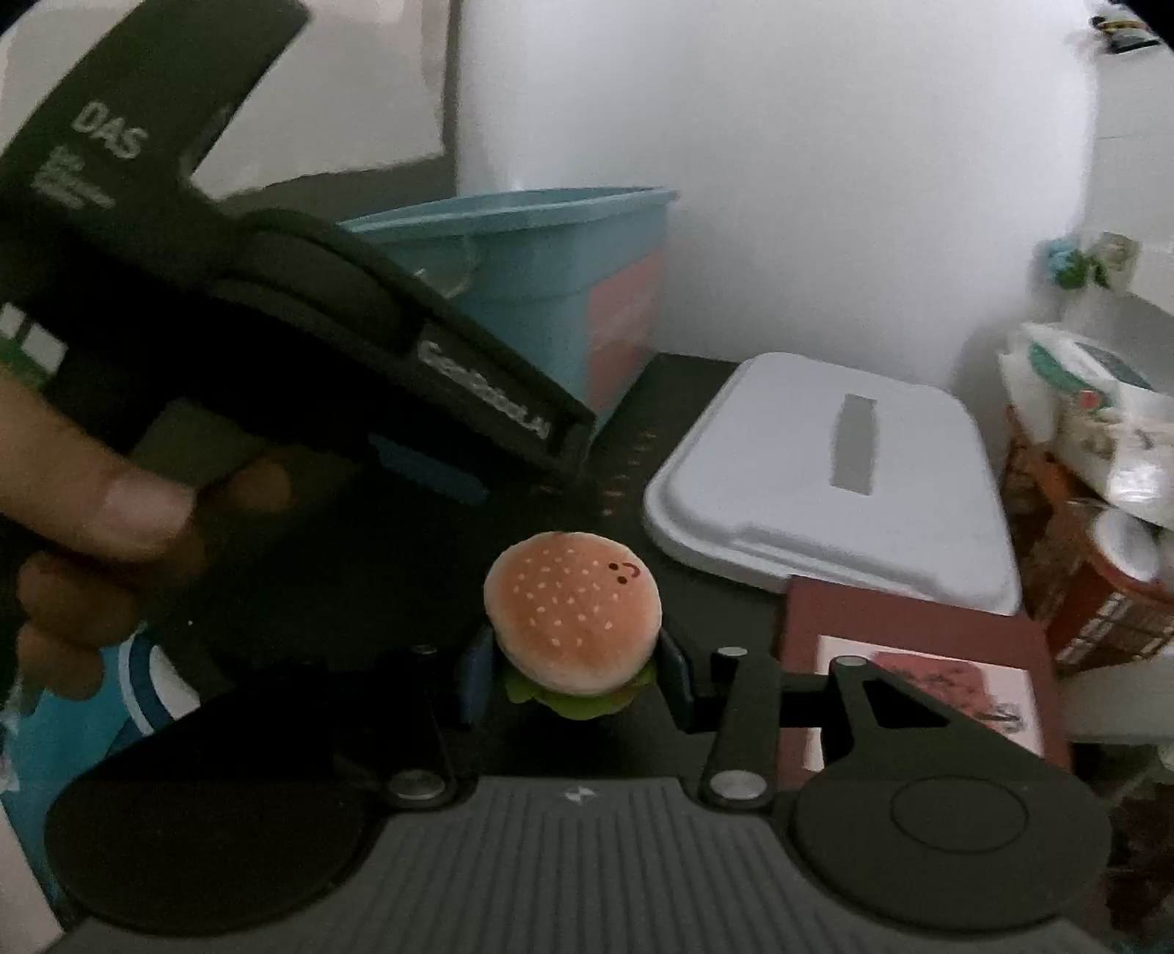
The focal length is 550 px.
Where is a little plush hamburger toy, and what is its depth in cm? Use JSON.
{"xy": [572, 604], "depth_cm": 11.9}
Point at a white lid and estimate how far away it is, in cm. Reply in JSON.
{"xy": [813, 468], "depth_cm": 28.0}
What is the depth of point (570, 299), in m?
0.249
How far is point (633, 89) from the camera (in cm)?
38.6
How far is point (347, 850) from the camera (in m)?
0.042
